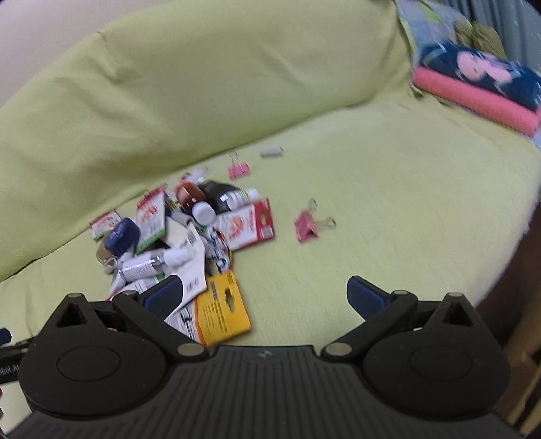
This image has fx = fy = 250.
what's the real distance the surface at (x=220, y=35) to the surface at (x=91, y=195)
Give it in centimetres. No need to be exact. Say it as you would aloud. fifty centimetres
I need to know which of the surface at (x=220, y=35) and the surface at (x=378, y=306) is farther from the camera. the surface at (x=220, y=35)
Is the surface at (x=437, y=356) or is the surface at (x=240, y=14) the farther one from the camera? the surface at (x=240, y=14)
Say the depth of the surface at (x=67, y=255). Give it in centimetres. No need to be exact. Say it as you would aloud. forty-seven centimetres
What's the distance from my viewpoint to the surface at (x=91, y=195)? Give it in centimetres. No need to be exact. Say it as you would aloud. fifty-one centimetres
